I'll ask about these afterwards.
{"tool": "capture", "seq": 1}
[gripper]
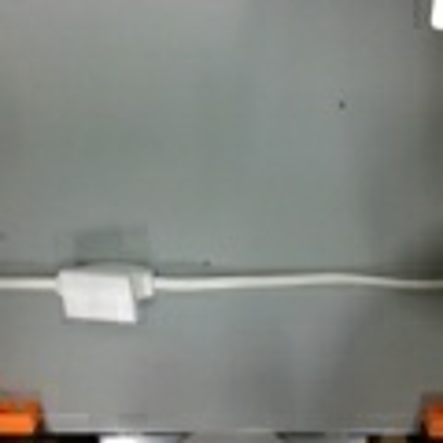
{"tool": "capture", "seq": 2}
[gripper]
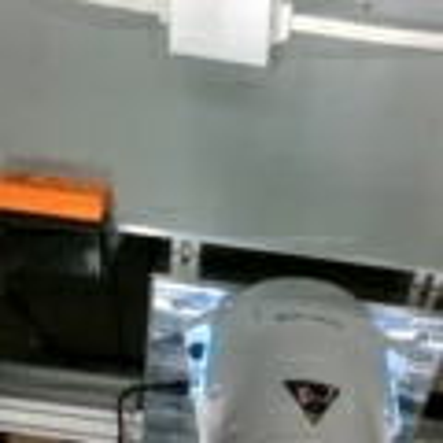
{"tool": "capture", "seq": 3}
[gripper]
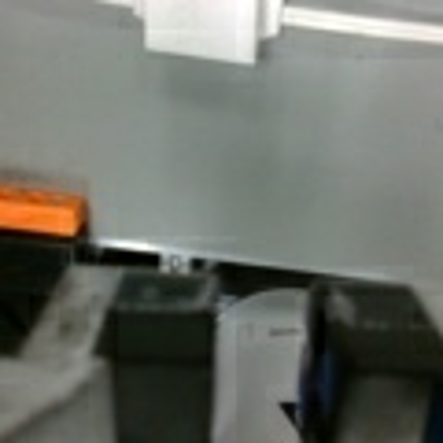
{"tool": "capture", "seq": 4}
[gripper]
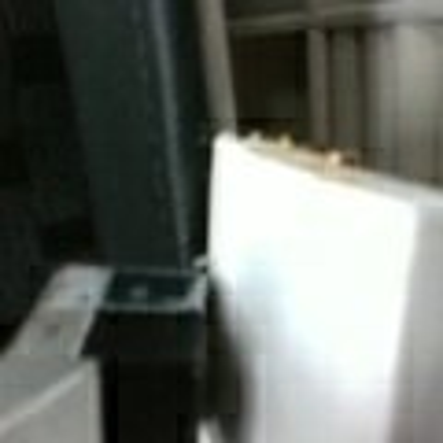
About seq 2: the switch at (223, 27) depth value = 234mm
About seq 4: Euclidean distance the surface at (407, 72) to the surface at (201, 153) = 92mm
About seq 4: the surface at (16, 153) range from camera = 340mm
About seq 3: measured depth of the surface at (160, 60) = 243mm
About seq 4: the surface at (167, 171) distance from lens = 216mm
